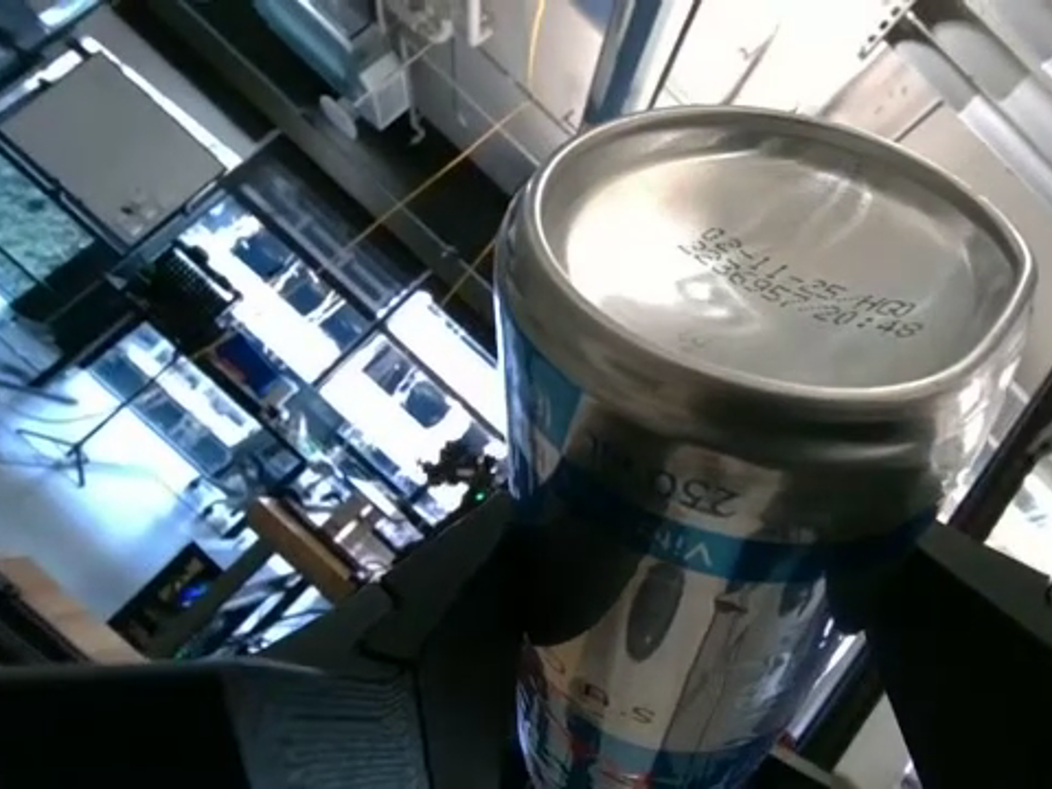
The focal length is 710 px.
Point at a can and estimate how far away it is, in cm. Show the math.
Location: (763, 286)
Edges: (511, 449), (980, 443)
Apparent size = √((980 - 511)² + (449 - 443)²) = 469 px
Real size ≈ 4.9 cm
Depth = focal length × real size / apparent size = 710 × 4.9 / 469 = 7.4 cm
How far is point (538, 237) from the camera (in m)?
0.069
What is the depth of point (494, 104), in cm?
367.0
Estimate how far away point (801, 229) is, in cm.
8.0
